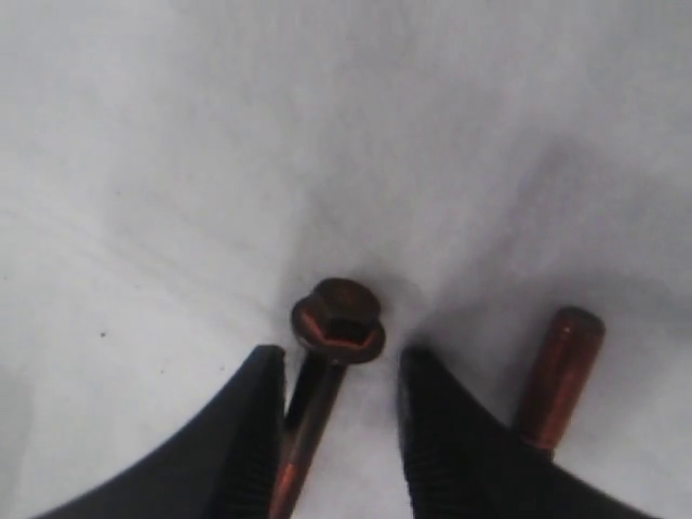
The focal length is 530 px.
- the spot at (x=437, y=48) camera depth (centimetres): 8.8
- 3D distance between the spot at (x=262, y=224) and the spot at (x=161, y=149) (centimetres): 2.6
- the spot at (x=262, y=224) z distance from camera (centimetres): 10.6
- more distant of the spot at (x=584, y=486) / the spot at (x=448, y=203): spot at (x=448, y=203)
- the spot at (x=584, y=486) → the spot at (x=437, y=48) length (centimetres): 6.8
